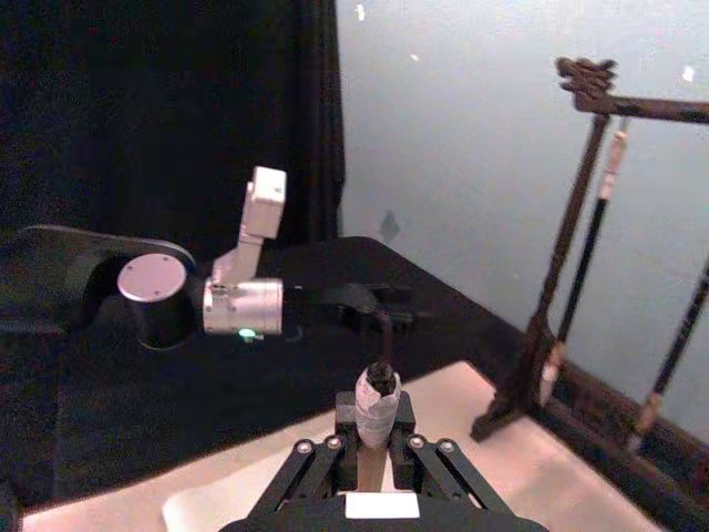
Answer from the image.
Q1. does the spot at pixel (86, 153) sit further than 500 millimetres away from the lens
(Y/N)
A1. Y

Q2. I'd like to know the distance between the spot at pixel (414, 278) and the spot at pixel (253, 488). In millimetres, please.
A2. Roughly 489 millimetres.

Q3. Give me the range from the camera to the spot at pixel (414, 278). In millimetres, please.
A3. The depth is 805 millimetres.

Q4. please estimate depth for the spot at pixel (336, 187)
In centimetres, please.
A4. Approximately 106.1 centimetres.

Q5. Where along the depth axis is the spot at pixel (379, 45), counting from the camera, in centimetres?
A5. 82.5 centimetres or so.

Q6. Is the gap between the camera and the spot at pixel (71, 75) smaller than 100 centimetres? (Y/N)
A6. Y

